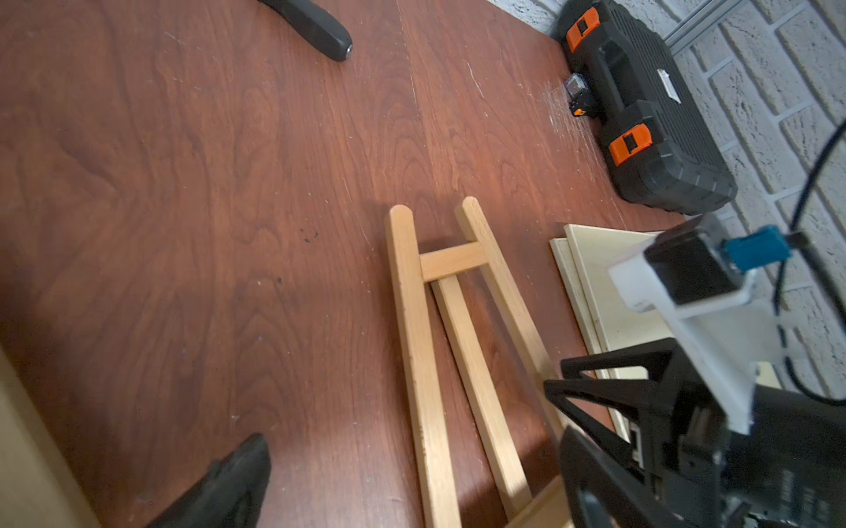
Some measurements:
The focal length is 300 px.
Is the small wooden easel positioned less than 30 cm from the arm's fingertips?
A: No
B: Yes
B: Yes
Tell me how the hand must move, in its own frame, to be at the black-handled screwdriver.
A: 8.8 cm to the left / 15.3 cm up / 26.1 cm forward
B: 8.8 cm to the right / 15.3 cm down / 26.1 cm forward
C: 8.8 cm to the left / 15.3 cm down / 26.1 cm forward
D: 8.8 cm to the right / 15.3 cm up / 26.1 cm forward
A: 8.8 cm to the left / 15.3 cm up / 26.1 cm forward
